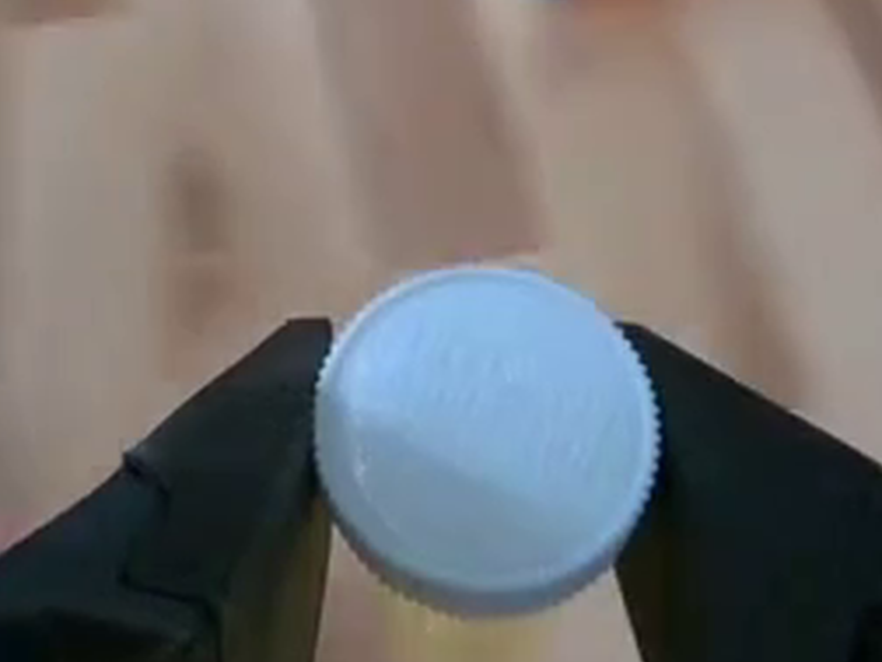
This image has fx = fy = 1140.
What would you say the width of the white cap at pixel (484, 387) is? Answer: 2.4 centimeters
